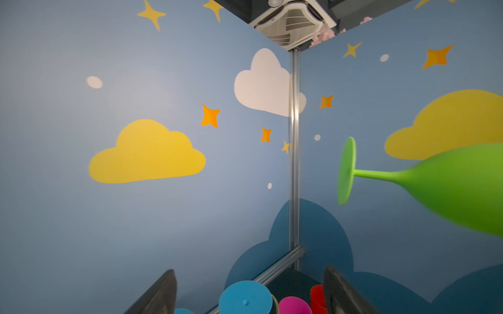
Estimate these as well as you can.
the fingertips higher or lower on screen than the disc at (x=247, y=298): Higher.
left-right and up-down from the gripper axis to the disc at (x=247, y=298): Right by 0.1 cm, down by 17.2 cm.
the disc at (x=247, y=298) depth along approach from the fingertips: 9.1 cm.
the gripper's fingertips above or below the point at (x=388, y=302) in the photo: Above.
